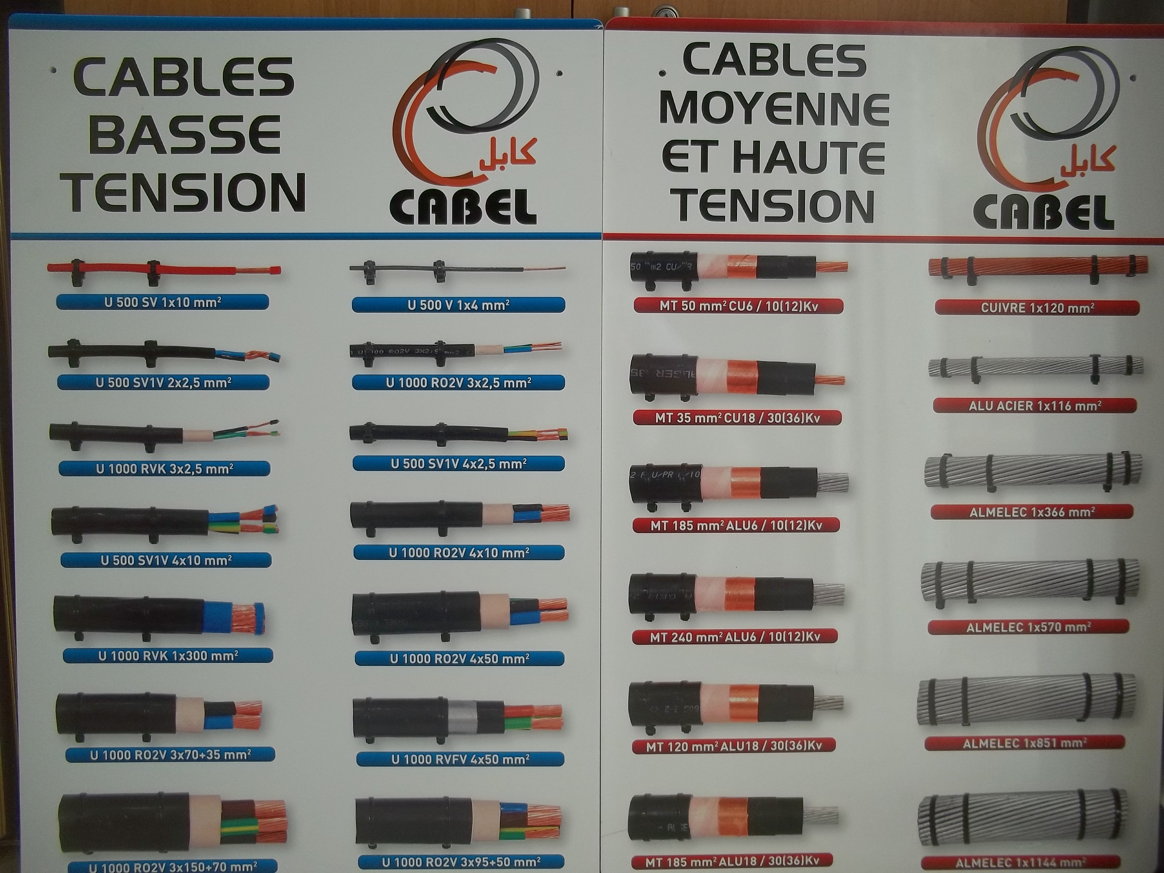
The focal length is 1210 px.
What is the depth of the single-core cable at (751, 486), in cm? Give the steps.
Edges: (629, 487), (848, 487)
Real size ≈ 18.3 cm
Size in pixels = 848 - 629 = 219 px
Depth = focal length × real size / size in pixels = 1210 × 18.3 / 219 = 101.1 cm
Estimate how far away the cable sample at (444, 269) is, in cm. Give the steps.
Edges: (349, 267), (566, 267)
Real size ≈ 18.2 cm
Size in pixels = 566 - 349 = 217 px
Depth = focal length × real size / size in pixels = 1210 × 18.2 / 217 = 101.5 cm
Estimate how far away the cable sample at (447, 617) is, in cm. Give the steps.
Edges: (351, 619), (568, 615)
Real size ≈ 18.1 cm
Size in pixels = √((568 - 351)² + (619 - 615)²) = 217 px
Depth = focal length × real size / size in pixels = 1210 × 18.1 / 217 = 100.9 cm
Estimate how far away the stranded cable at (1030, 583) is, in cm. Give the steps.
Edges: (921, 586), (1139, 580)
Real size ≈ 18.4 cm
Size in pixels = √((1139 - 921)² + (586 - 580)²) = 218 px
Depth = focal length × real size / size in pixels = 1210 × 18.4 / 218 = 102.1 cm
